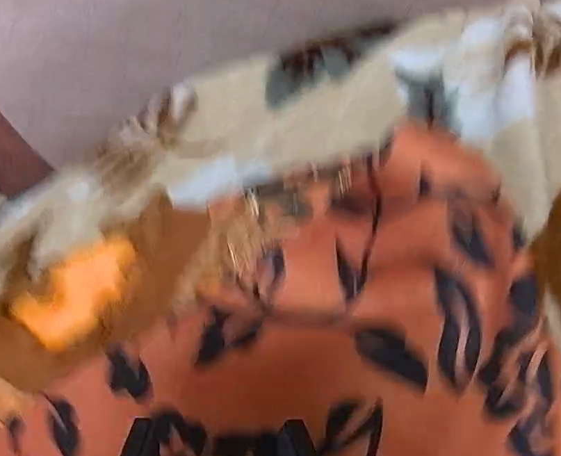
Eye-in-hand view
distance the spot at pixel (274, 0) and the spot at pixel (454, 131)
[cm] Answer: around 17.5 centimeters
What's the distance to the spot at pixel (274, 0) from the camera position (cm)? Answer: around 29.4 centimeters
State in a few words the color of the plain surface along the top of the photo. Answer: Greyish mauve
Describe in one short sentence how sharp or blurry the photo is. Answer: The photo is noticeably blurred, apparently by motion.
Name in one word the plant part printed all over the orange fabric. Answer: Leaves
